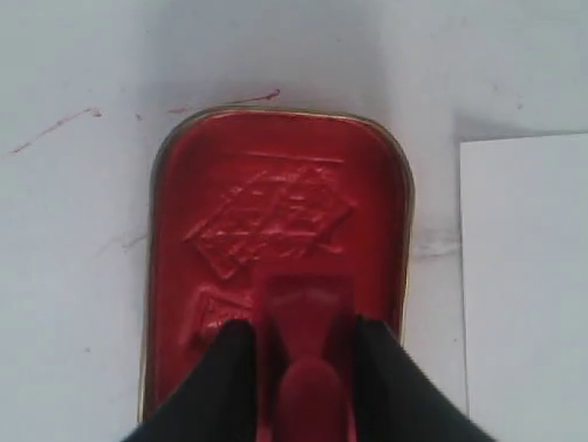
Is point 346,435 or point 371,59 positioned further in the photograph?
point 371,59

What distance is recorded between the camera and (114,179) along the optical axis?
0.674 feet

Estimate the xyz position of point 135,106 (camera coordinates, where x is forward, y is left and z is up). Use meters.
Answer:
(0.203, 0.056, 0.041)

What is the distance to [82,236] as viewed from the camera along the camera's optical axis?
0.680ft

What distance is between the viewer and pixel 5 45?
0.668 ft

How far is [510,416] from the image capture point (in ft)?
0.689

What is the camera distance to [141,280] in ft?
0.680

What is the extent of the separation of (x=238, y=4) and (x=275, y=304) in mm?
125

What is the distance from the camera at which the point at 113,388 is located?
210 mm

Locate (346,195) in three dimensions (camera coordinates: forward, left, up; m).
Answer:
(0.193, -0.017, 0.009)

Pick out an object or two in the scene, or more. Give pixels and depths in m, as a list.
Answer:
- small red plastic stamp [307,306]: 0.116 m

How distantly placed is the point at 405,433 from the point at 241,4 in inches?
6.45

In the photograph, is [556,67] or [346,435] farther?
[556,67]

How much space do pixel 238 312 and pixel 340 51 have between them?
97 millimetres

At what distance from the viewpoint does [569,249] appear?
205 millimetres

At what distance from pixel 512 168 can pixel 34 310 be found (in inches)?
6.98

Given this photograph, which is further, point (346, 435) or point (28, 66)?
point (28, 66)

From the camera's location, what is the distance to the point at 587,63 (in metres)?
0.200
